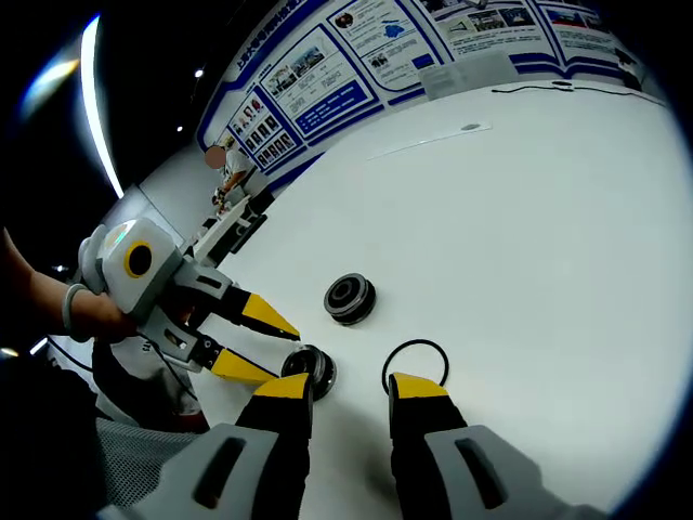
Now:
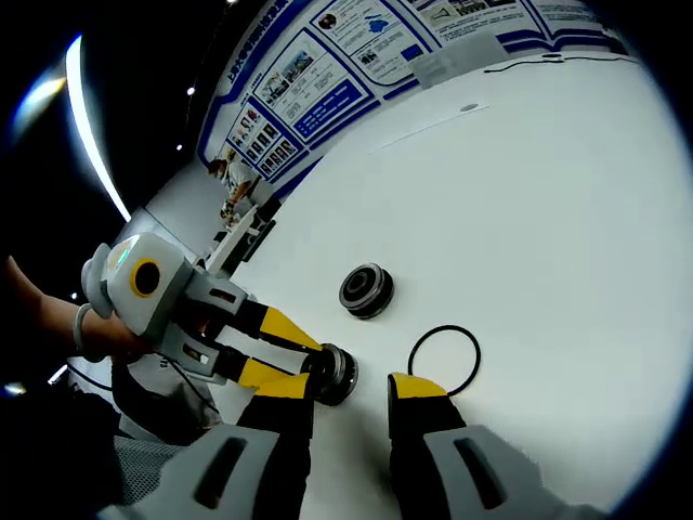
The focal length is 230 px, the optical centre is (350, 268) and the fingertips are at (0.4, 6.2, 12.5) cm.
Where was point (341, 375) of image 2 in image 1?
[320, 375]
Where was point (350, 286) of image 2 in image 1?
[335, 293]
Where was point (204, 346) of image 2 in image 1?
[184, 332]
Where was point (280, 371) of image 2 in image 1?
[251, 363]
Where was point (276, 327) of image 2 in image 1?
[257, 312]
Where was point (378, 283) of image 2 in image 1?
[362, 293]
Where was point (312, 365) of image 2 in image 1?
[294, 364]
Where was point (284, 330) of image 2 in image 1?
[265, 315]
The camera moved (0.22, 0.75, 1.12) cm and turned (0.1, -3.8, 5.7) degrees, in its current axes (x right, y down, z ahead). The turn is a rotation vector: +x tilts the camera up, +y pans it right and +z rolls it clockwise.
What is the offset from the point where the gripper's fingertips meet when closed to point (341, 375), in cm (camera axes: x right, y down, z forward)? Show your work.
Same point in image 1: (320, 375)
Lens distortion: small
Corrected for the turn = (320, 375) rotated by (-0.1, 3.8, -5.7) degrees = (346, 377)
Shift in x = 346 - 341 = 5 px, too small to triangulate
Estimated depth ≈ 13.3 cm
Right of the camera ≈ -0.6 cm
Down from the camera ≈ 6.7 cm
Offset = (right, down, depth) - fingertips = (-0.6, 6.7, 13.3) - (0.4, 6.2, 12.5) = (-1.0, 0.5, 0.8) cm
Would closing now pinch that exact spot? maybe
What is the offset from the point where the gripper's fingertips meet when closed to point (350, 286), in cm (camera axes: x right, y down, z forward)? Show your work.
Same point in image 1: (335, 293)
Lens distortion: small
Corrected for the turn = (335, 293) rotated by (-0.1, 3.8, -5.7) degrees = (353, 294)
Shift in y = 294 - 286 = 8 px, too small to triangulate
Estimated depth ≈ 17.9 cm
Right of the camera = (x - centre x) · depth / focal length = (350 - 350) · 17.9 / 230 = 0.0 cm
Down from the camera = (y - centre y) · depth / focal length = (286 - 268) · 17.9 / 230 = 1.4 cm
Offset = (right, down, depth) - fingertips = (0.0, 1.4, 17.9) - (0.4, 6.2, 12.5) = (-0.4, -4.8, 5.4) cm
Would closing now pinch that exact spot? no
